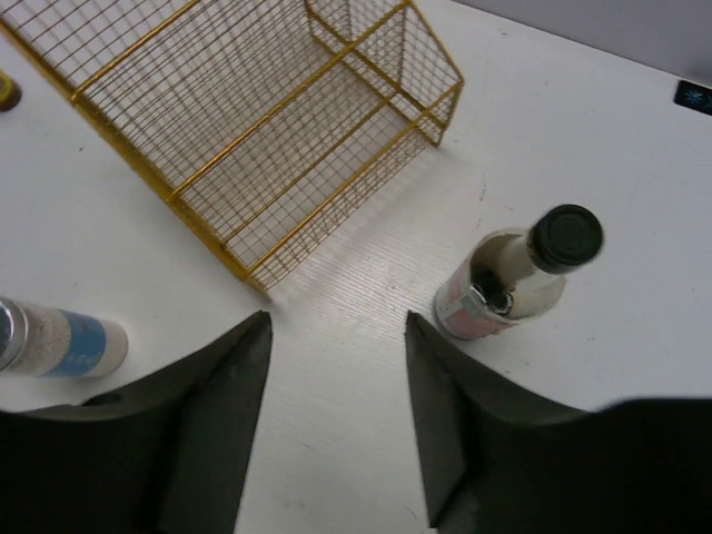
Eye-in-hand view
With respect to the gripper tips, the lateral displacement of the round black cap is 10.6cm to the right.
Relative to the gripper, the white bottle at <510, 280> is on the right.
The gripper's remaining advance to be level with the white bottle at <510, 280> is 7.7cm.
